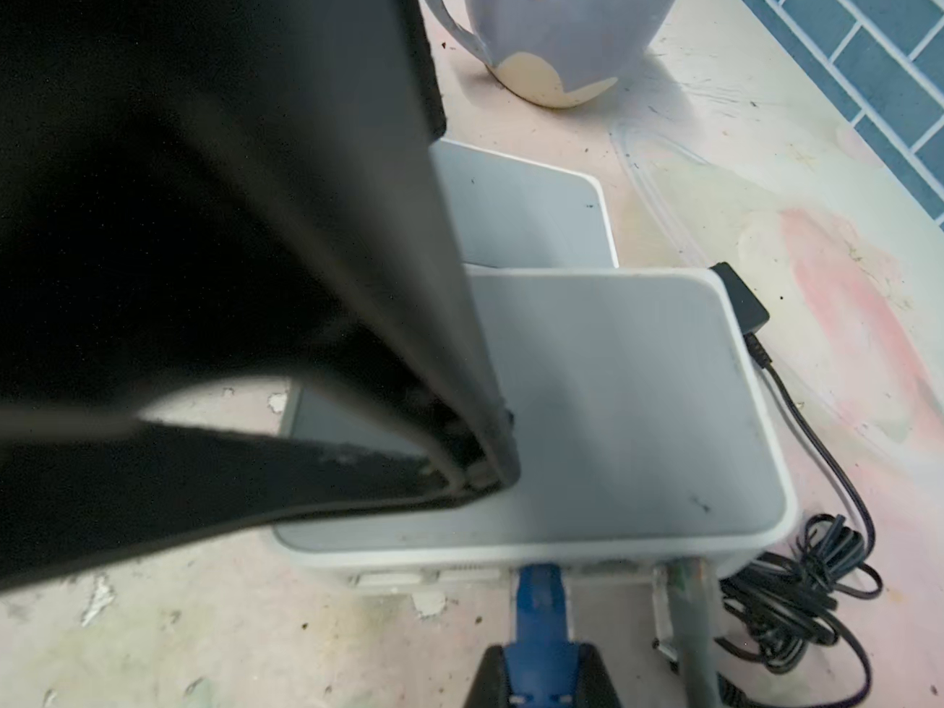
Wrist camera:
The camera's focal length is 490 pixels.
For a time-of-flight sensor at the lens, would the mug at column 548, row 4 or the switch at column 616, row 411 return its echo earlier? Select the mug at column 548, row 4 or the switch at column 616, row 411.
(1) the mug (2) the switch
2
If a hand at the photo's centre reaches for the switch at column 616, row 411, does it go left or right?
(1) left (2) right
2
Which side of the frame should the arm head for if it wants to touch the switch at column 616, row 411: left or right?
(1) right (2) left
1
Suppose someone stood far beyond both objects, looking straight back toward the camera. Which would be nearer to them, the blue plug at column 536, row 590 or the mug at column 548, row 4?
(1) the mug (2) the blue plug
1
